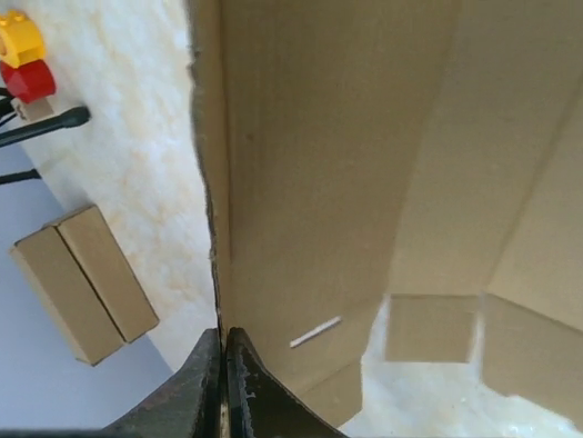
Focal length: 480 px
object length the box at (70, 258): 0.178 meters.
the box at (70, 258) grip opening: 0.114 meters.
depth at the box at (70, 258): 0.602 meters.
